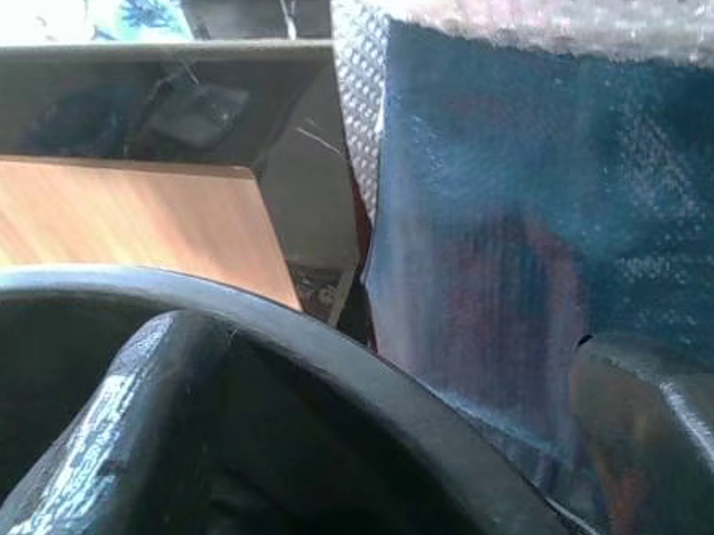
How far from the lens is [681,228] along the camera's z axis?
0.703ft

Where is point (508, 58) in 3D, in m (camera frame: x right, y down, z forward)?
(0.047, -0.065, 0.204)

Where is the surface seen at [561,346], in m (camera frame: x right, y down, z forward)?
(0.087, 0.034, 0.277)

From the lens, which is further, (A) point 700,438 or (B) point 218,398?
(B) point 218,398

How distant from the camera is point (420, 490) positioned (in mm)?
108

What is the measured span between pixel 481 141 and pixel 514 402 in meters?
0.144

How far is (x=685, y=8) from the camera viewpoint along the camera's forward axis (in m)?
0.163

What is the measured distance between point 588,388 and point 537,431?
237 mm

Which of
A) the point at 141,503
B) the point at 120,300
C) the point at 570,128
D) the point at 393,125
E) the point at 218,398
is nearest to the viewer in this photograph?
the point at 141,503

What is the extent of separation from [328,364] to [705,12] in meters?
0.130

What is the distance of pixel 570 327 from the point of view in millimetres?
268

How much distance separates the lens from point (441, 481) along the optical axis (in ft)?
0.317

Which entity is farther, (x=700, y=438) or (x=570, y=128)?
(x=570, y=128)

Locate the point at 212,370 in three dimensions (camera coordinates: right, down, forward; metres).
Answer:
(-0.019, 0.014, 0.087)

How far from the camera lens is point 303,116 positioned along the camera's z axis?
0.374 m

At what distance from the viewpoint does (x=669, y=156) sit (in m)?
0.201

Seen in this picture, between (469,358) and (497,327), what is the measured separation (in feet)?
0.115

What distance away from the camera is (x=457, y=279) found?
29.9 centimetres

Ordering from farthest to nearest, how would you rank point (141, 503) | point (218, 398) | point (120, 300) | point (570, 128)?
point (570, 128) > point (120, 300) > point (218, 398) > point (141, 503)

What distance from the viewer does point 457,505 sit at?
94 mm

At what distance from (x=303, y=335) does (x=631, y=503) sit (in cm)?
5.8

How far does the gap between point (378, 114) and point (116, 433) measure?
0.255m

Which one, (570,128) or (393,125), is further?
(393,125)
